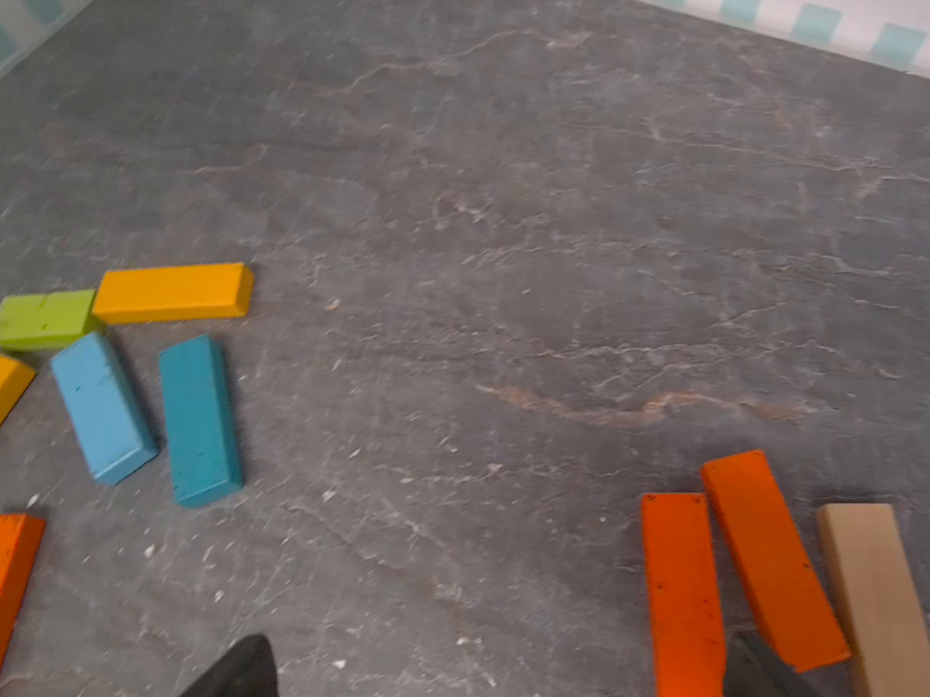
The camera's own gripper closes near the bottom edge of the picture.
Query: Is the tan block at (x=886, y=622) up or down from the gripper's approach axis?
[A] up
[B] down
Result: [B]
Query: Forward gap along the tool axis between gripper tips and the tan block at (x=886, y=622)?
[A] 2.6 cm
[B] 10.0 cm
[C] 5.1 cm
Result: [B]
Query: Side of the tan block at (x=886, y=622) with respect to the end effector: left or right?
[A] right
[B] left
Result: [A]
